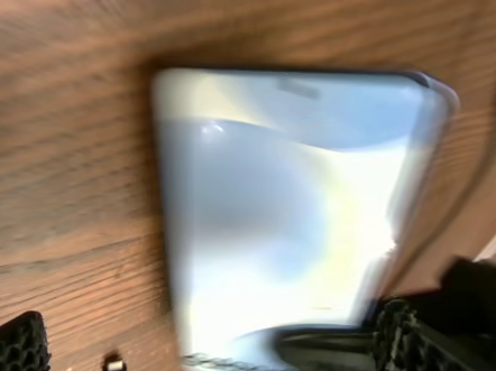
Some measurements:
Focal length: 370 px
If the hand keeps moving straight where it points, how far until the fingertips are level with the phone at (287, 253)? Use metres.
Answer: 0.052m
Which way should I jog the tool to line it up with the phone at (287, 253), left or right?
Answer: right
